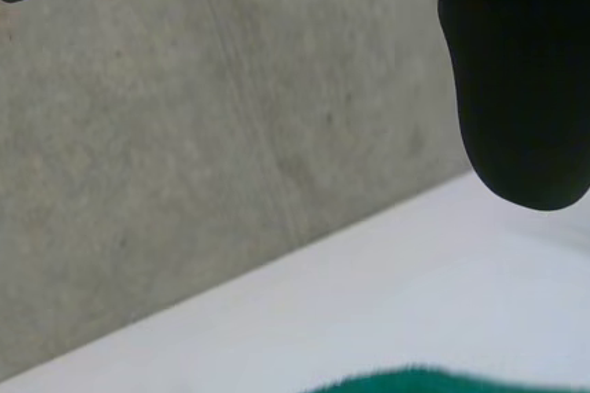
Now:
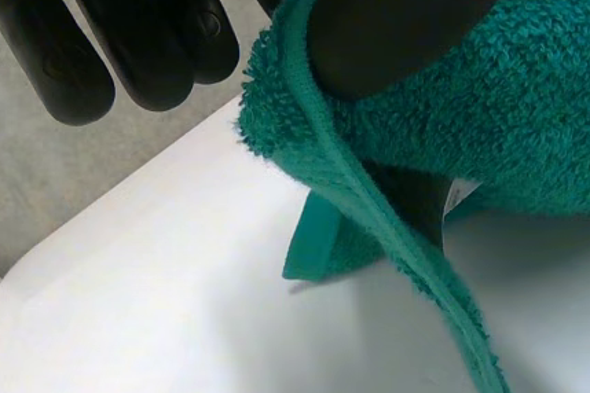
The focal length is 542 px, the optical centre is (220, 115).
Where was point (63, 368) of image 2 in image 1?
out of view
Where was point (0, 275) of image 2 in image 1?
out of view
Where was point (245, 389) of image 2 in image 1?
out of view
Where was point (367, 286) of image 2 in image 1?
out of view
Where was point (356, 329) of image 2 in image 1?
out of view
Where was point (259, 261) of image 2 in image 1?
out of view
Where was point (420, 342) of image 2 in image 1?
out of view
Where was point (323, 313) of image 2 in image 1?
out of view
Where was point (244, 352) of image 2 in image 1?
out of view
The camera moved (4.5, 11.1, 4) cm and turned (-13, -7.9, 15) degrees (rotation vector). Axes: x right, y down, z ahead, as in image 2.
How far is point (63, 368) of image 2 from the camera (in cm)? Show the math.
In image 1: out of view, so can't triangulate
Depth by eye ≈ 36.9 cm
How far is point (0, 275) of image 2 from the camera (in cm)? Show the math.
In image 1: out of view, so can't triangulate
Depth by eye ≈ 68.0 cm
